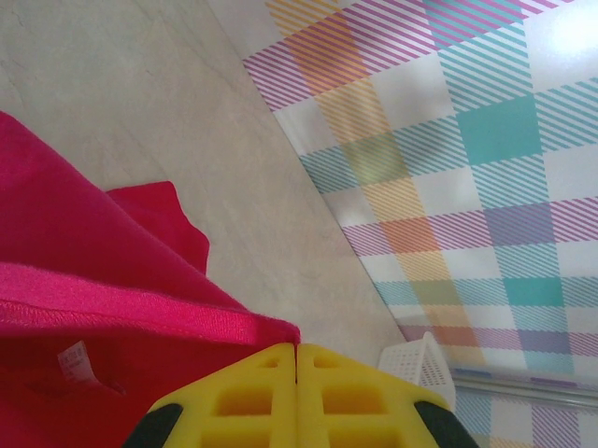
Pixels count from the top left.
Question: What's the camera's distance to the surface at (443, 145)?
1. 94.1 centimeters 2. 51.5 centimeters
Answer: 2

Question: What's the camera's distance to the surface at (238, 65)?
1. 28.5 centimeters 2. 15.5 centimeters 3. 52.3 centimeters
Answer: 3

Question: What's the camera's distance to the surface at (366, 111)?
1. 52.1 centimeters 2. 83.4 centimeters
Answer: 1

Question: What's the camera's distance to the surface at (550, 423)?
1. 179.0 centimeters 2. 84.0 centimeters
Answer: 2

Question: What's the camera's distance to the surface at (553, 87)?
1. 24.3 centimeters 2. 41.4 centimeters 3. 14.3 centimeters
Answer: 2

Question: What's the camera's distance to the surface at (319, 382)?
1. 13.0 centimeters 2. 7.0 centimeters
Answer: 2

